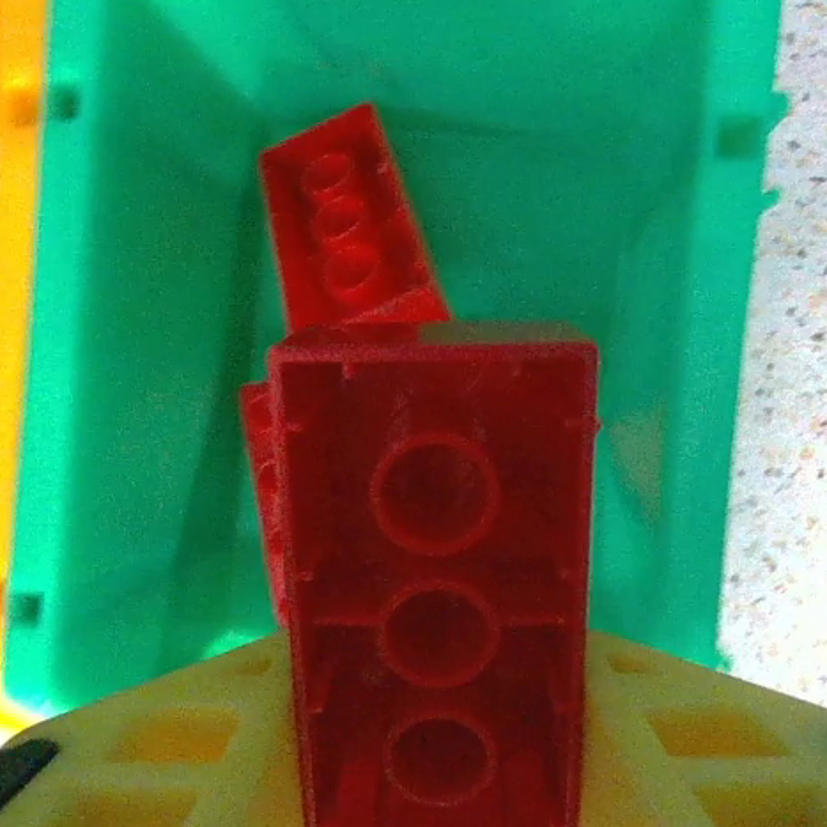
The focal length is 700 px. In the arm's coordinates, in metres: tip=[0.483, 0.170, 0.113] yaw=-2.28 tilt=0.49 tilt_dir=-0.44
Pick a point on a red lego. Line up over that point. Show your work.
Red lego: at (436, 597)
Where the gripper would land: (439, 666)
Error right in the picture ≈ 0.002 m
Error up in the picture ≈ 0.013 m
Picture right, in the arm's axes = (cos(yaw), sin(yaw)) = (cos(-2.28), sin(-2.28)) = (-0.651, -0.759)
Picture up, in the arm's axes = (-sin(yaw), cos(yaw)) = (0.759, -0.651)
Move = error right × picture right + error up × picture up = 0.002 × (-0.651, -0.759) + 0.013 × (0.759, -0.651) = (0.009, -0.010) m
New position = tip + move = (0.483, 0.170) + (0.009, -0.010) = (0.492, 0.160) m
Distance to move = √(0.009² + (-0.010)²) = 0.013 m
Lined up to begin with (within 0.02 m)? 0.013 < 0.02, so yes
